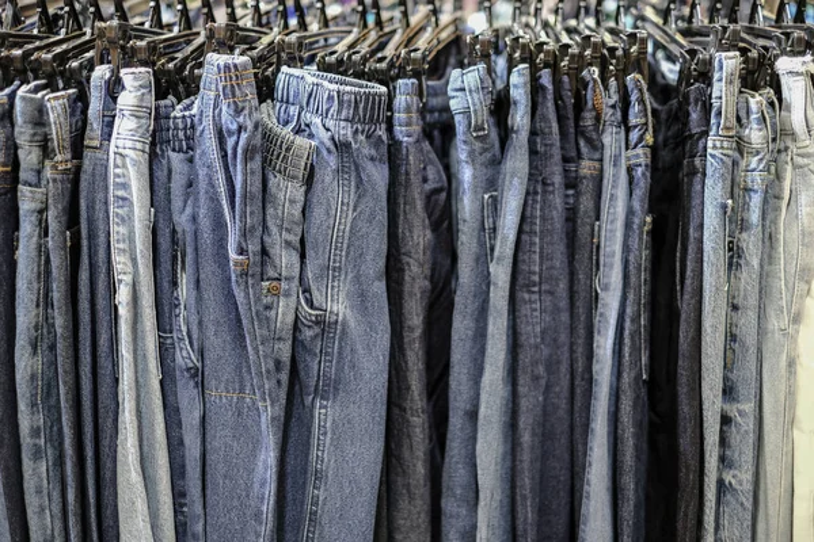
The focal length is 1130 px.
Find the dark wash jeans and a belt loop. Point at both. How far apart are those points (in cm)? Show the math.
Dark wash jeans: at (232, 302), depth ≈ 92.5 cm
Belt loop: at (730, 94), depth ≈ 91.2 cm
Offset in the image plane ≈ 43.7 cm
Depth offset = 92.5 - 91.2 = 1.3 cm
Distance = √(offset in the image plane² + depth offset²) = √(43.7² + 1.3²) = 43.7 cm
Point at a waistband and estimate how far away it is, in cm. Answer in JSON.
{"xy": [333, 96], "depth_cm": 91.5}
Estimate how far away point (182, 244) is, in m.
0.94
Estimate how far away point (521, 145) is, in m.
0.94
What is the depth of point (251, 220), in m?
0.90
